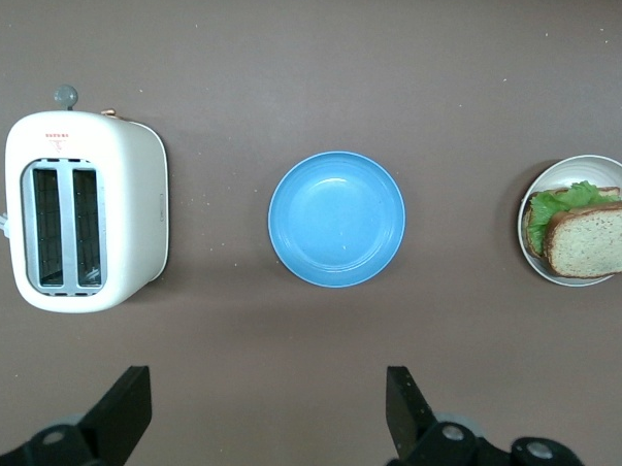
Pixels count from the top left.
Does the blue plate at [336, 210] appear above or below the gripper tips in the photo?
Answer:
Above.
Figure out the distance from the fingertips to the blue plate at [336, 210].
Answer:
Approx. 17.4 inches.
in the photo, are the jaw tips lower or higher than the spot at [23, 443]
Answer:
Higher.
